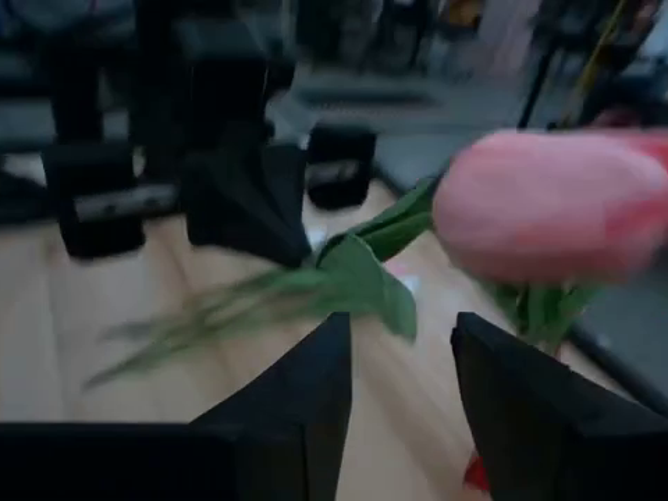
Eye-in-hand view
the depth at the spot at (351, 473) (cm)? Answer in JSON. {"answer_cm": 38.1}
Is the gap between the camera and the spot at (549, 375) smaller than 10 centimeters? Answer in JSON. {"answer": true}
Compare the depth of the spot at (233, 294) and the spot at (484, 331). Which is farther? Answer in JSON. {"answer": "spot at (233, 294)"}
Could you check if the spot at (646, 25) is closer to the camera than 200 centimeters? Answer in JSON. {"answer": false}
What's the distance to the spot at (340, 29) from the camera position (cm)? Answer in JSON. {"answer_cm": 436.4}
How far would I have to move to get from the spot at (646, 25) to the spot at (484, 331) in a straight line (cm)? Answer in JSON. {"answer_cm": 314.3}
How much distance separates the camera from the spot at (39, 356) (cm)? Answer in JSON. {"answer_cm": 43.7}
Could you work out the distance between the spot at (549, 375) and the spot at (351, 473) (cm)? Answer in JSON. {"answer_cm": 35.4}
